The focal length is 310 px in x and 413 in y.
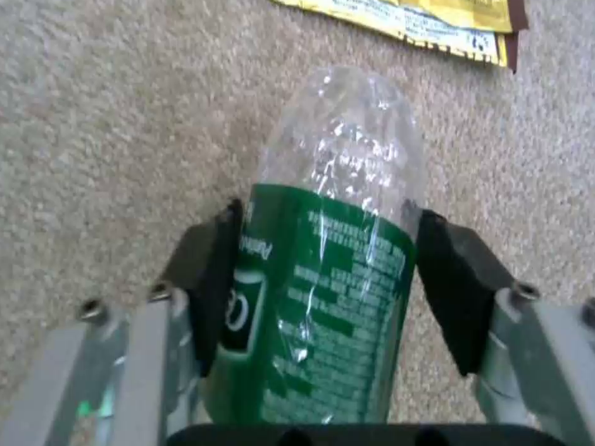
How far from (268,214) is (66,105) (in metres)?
0.098

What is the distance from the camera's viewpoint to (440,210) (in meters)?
0.172

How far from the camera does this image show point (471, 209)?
17.8 cm

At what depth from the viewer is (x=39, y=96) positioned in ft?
0.413

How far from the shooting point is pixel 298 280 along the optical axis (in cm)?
9.3

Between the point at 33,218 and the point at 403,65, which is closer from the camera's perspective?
the point at 33,218

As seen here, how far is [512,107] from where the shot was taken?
0.197 m

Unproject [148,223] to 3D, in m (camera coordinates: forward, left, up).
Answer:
(0.131, 0.064, 0.000)

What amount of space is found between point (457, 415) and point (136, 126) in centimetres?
19.1

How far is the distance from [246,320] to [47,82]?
114 mm

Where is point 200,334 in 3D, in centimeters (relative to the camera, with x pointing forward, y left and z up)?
(8.4, 2.7, -2.3)

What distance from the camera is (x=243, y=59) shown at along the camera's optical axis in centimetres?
15.2

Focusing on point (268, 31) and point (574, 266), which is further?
point (574, 266)

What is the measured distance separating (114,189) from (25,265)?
0.038m

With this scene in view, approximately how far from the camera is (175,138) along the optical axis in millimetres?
138

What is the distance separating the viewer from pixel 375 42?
0.173 metres

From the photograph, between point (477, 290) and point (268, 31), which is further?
point (268, 31)

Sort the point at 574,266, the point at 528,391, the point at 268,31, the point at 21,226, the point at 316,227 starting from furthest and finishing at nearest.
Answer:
the point at 574,266, the point at 268,31, the point at 21,226, the point at 316,227, the point at 528,391

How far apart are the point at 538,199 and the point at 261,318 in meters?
0.195

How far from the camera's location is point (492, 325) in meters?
0.082

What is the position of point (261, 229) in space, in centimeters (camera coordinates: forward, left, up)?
(10.2, 1.2, -0.2)

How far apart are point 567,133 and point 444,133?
0.333 feet

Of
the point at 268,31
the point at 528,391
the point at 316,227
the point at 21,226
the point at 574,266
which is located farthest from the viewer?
the point at 574,266
